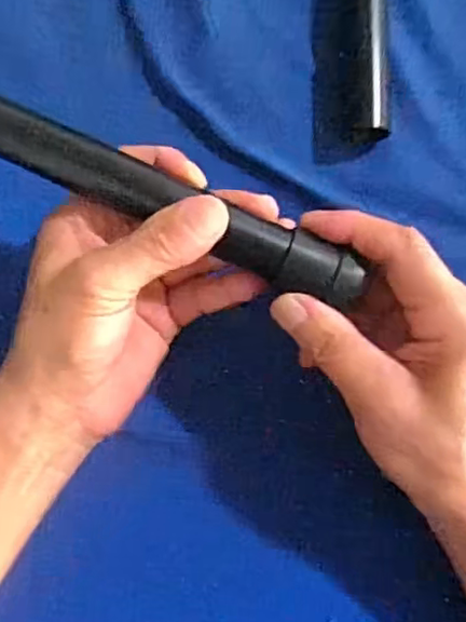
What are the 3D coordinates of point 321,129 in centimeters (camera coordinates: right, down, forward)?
(4.6, -9.7, 38.2)

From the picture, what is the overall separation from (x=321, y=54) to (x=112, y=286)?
194mm

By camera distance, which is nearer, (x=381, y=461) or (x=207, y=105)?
(x=381, y=461)

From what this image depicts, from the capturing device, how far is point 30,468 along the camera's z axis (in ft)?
0.97

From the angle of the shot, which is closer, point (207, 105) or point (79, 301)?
point (79, 301)

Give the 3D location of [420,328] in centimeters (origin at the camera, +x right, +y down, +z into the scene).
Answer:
(7.6, 0.8, 29.0)

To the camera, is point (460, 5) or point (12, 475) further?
point (460, 5)

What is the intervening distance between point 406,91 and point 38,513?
0.29m

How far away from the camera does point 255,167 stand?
377mm

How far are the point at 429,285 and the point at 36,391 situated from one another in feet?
0.56

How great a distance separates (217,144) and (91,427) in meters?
0.17

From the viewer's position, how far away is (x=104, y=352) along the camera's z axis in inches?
11.33

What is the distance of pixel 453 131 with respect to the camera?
0.39 metres

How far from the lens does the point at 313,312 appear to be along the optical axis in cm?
29.8

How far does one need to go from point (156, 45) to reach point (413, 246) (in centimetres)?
18.4

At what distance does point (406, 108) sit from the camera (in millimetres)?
385

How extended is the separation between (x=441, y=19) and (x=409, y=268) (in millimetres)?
177

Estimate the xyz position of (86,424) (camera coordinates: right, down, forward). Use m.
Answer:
(-0.067, 0.053, 0.304)

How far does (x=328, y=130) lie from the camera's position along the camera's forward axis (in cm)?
38.2

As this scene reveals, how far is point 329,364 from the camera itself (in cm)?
29.8

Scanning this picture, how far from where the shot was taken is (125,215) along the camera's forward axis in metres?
0.31
